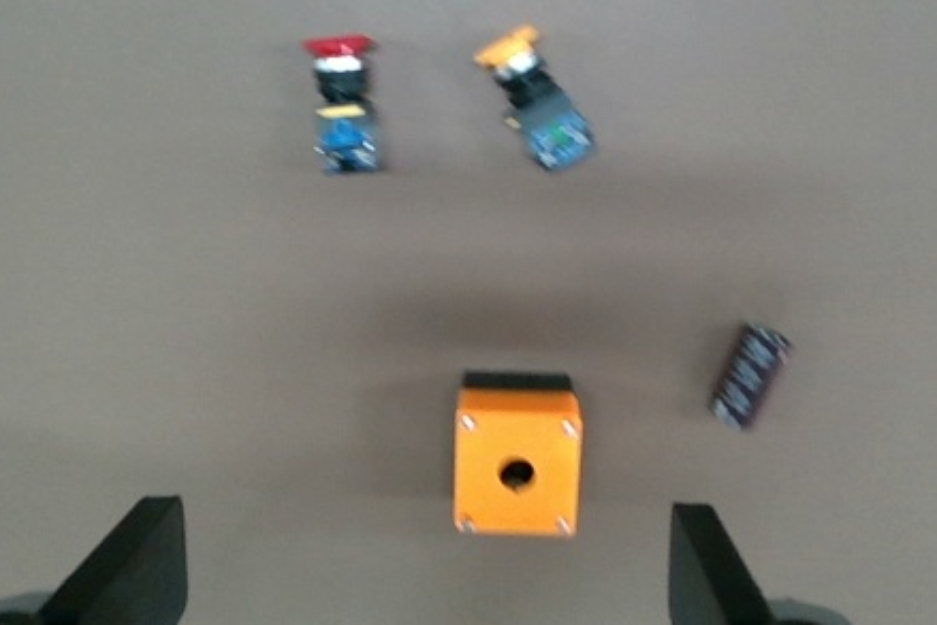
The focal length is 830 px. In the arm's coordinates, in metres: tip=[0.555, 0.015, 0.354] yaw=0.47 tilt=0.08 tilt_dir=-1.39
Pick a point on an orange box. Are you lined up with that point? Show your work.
Orange box: pixel (517, 455)
Going straight down, the gripper lands at: (479, 208)
Offset right in the image ≈ 0.021 m
Offset up in the image ≈ -0.139 m
Image right, in the arm's axes = (cos(yaw), sin(yaw)) = (cos(0.47), sin(0.47)) = (0.892, 0.453)
Image up, in the arm's axes = (-sin(yaw), cos(yaw)) = (-0.453, 0.892)
Move = offset right * image right + offset up * image up = 0.021 * (0.892, 0.453) + (-0.139) * (-0.453, 0.892) = (0.082, -0.114) m
New position = tip + move = (0.555, 0.015) + (0.082, -0.114) = (0.637, -0.099) m
Distance to move = sqrt(0.082^2 + (-0.114)^2) = 0.140 m
Lined up (within 0.02 m)? 0.140 >= 0.02, so no
